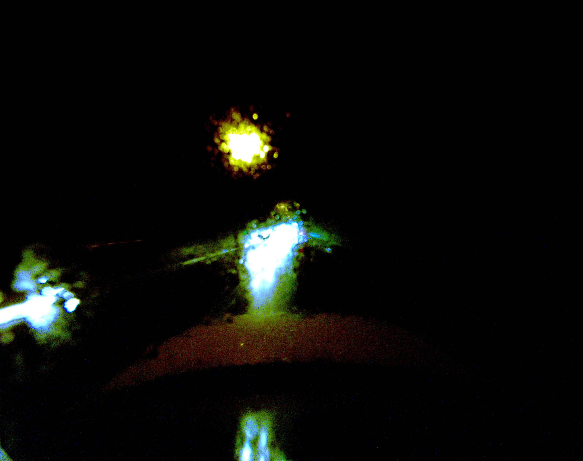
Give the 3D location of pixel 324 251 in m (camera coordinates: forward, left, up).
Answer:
(15.90, -2.11, -1.59)

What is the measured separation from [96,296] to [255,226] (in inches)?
742

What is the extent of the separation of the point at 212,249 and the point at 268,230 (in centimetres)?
623

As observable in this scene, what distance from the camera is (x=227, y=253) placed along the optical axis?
15424 mm

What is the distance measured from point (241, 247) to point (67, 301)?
57.3 feet

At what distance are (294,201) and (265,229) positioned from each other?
7.37 meters

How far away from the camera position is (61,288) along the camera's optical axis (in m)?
2.61

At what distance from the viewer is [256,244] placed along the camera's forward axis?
21.4 metres

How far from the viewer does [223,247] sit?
18.9 metres

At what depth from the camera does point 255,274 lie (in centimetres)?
765

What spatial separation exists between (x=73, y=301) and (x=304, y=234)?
123 feet

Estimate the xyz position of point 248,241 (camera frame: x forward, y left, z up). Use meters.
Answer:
(21.32, 4.62, -1.15)

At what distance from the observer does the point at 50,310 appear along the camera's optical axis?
245 centimetres

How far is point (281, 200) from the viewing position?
24.8 m

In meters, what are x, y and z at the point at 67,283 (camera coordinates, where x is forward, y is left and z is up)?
(2.67, 2.79, -0.66)

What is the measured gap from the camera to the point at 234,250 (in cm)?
1752

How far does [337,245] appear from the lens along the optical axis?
1823 cm
